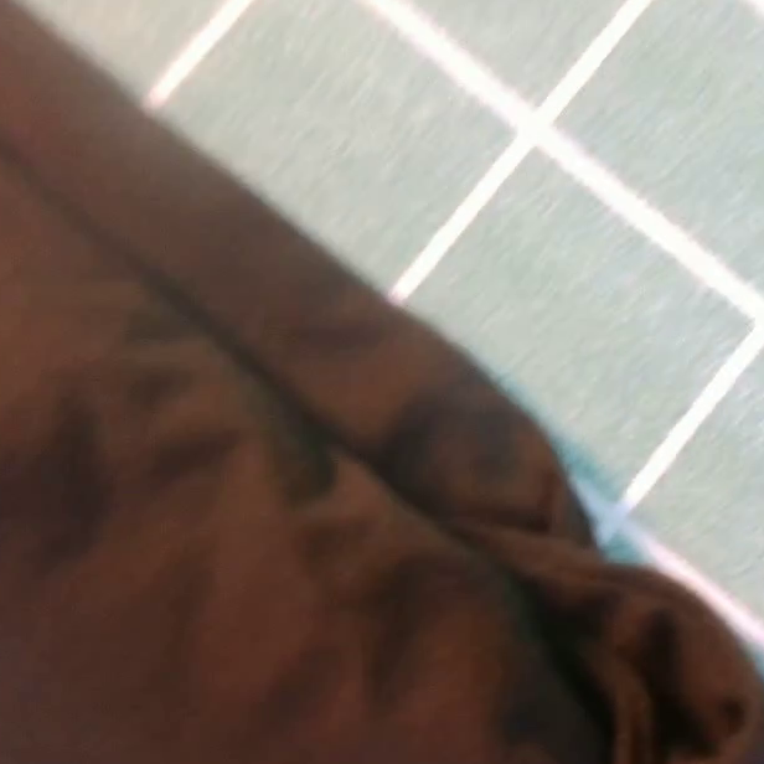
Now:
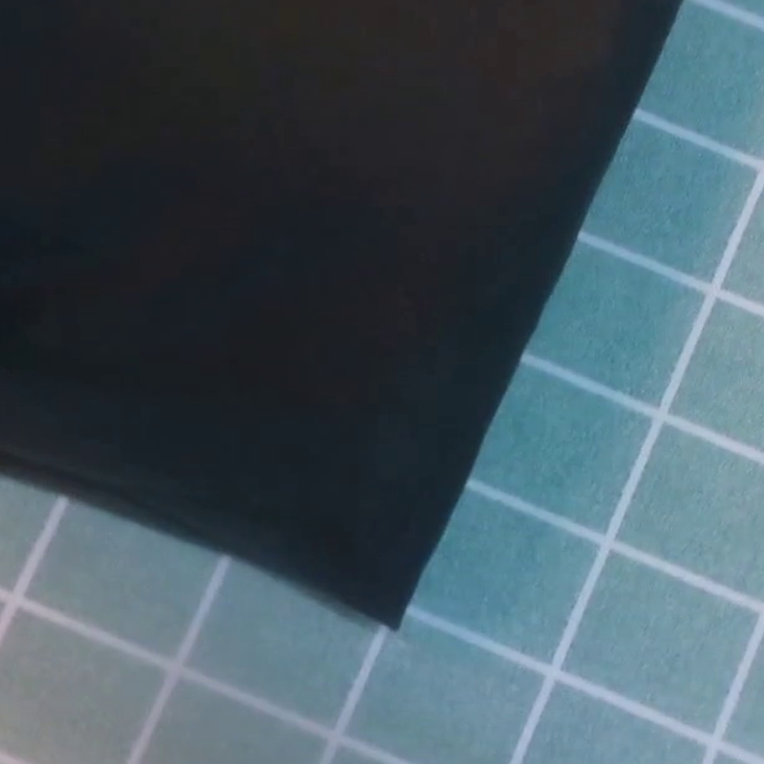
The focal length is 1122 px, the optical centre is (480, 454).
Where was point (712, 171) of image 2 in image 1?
out of view
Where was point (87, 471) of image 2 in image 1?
out of view
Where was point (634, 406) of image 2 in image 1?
out of view
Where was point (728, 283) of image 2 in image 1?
out of view
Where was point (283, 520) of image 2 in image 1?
out of view
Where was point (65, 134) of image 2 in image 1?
out of view
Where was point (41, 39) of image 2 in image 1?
out of view
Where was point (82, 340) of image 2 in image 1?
out of view
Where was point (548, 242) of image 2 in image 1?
out of view
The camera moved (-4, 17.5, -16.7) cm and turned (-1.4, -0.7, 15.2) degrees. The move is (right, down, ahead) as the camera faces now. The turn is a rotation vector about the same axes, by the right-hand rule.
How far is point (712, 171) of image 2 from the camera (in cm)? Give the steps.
Match in image 1: out of view, so can't triangulate
Depth ≈ 32.5 cm
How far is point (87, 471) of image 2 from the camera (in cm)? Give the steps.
Match in image 1: out of view, so can't triangulate
Depth ≈ 30.9 cm
